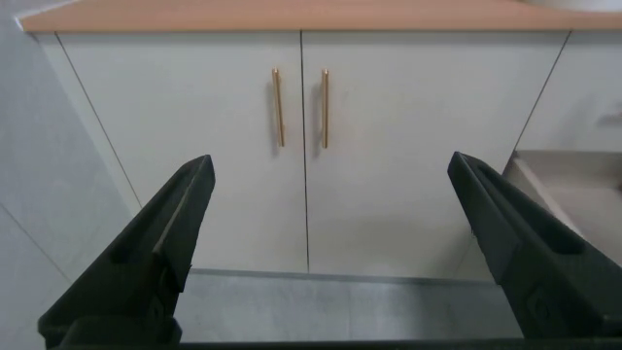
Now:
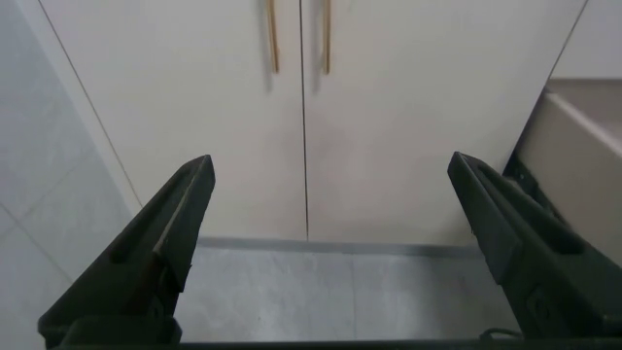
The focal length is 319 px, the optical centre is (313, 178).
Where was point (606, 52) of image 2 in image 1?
[562, 131]
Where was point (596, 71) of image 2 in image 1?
[555, 144]
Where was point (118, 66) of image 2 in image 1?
[144, 136]
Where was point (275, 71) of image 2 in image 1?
[281, 145]
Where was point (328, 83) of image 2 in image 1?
[327, 154]
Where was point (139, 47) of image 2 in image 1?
[163, 122]
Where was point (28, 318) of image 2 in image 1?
out of view
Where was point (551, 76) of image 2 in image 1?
[518, 147]
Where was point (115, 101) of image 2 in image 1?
[140, 162]
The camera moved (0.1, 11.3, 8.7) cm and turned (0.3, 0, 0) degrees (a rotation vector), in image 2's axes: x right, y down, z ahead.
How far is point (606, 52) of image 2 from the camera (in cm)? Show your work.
In image 1: (562, 131)
Lens distortion: small
With the camera's turn undone = (562, 131) rotated by (-0.3, 0, 0) degrees = (562, 133)
Shift in y = 133 − 52 = 81 px
Pixels from centre = 133 − 178 = -45 px
Depth = (focal length × move down − pixels from centre × move ahead) ÷ shift = (319 × 11.3 − (-45) × 8.7) ÷ 81 = (3604.7 − (-391.5)) ÷ 81 = 3996.2 ÷ 81 = 49.3 cm
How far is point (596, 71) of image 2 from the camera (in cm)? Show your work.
In image 1: (555, 144)
Lens distortion: small
With the camera's turn undone = (555, 144) rotated by (-0.3, 0, 0) degrees = (555, 146)
Shift in y = 146 − 71 = 75 px
Pixels from centre = 146 − 178 = -32 px
Depth = (focal length × move down − pixels from centre × move ahead) ÷ shift = (319 × 11.3 − (-32) × 8.7) ÷ 75 = (3604.7 − (-278.4)) ÷ 75 = 3883.1 ÷ 75 = 51.8 cm
